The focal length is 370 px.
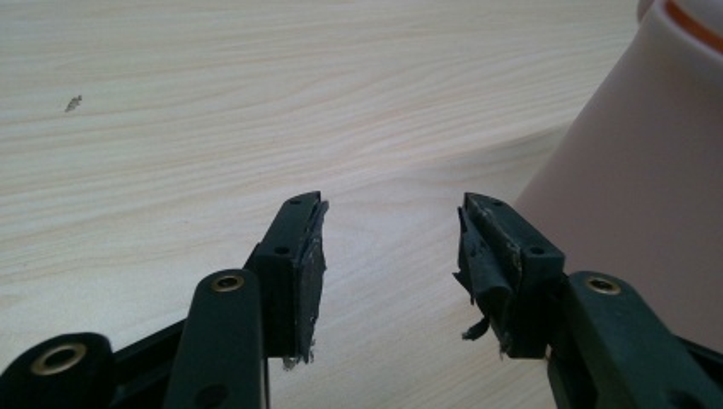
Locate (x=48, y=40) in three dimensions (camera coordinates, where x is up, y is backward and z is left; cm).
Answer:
(11.3, -25.3, 21.5)

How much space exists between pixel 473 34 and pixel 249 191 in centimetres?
28.1

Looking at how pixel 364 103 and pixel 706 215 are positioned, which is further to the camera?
pixel 364 103

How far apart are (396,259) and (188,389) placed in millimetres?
146

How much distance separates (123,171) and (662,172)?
230 millimetres

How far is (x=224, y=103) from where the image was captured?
241 mm

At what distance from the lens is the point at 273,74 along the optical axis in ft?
0.881

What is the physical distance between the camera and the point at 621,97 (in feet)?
0.349

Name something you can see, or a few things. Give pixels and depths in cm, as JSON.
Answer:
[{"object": "box wall", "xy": [630, 212], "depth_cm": 11.2}]

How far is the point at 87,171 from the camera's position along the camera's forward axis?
0.192 m

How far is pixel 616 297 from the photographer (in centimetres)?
6.5

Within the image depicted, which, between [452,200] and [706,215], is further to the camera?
[452,200]

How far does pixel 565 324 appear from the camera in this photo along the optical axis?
0.070 m

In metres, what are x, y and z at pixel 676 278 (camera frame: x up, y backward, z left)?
(-0.022, -0.107, -0.091)

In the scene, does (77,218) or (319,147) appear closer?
(77,218)

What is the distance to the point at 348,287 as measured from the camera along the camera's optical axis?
17.5cm

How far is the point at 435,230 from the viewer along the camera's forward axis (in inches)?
8.02

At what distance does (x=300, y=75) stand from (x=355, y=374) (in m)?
0.209
